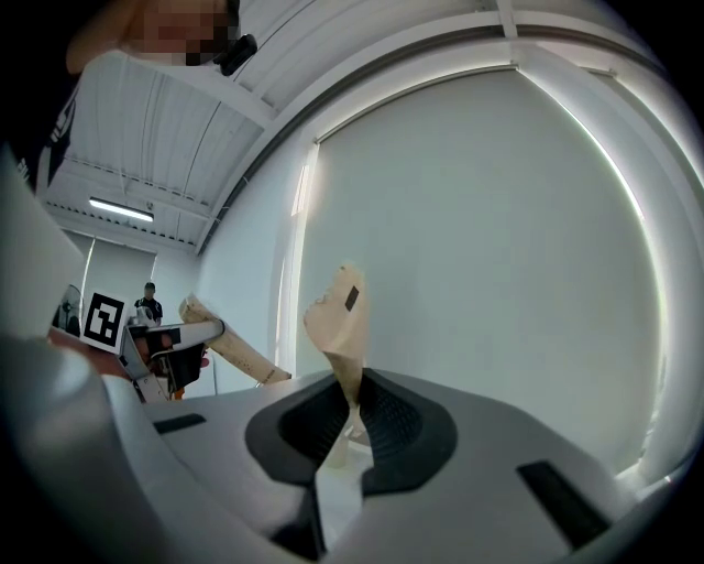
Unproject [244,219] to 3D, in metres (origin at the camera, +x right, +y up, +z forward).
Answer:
(-0.968, 0.557, 1.252)

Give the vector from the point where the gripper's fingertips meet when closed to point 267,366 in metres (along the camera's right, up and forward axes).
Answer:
(-0.126, -0.074, 0.116)

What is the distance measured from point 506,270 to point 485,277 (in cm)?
6.9

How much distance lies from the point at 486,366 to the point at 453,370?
0.098 meters

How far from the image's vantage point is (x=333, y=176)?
90.7 cm

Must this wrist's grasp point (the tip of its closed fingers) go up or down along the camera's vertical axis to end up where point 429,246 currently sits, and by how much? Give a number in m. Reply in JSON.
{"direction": "up", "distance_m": 0.180}

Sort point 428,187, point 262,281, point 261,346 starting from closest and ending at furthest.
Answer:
point 428,187 < point 261,346 < point 262,281

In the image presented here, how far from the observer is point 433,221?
54.3cm

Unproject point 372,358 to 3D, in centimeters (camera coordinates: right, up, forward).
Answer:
(6.1, -26.7, 55.9)

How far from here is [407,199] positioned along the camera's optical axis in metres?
0.615

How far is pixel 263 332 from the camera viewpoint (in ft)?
2.266

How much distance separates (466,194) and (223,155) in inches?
93.70

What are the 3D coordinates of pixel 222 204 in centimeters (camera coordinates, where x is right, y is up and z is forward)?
(-184.4, 110.0, 183.1)

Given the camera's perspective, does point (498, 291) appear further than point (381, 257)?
No

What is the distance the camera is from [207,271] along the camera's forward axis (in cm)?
203.0

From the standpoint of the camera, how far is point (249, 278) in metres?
0.904

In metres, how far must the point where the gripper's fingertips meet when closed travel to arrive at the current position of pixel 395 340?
0.469

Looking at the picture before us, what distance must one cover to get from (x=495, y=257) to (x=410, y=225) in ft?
1.019

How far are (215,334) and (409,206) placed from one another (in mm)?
695

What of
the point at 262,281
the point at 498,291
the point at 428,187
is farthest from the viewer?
the point at 262,281

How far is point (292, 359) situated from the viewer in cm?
72.1

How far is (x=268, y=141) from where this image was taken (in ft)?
3.818

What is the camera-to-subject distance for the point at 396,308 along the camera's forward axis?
0.554 metres

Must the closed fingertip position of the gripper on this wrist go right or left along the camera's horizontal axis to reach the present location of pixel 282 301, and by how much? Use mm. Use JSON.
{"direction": "left", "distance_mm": 337}

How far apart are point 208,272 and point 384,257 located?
258.9 cm

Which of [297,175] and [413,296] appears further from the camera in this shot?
[297,175]

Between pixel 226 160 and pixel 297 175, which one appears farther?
pixel 226 160
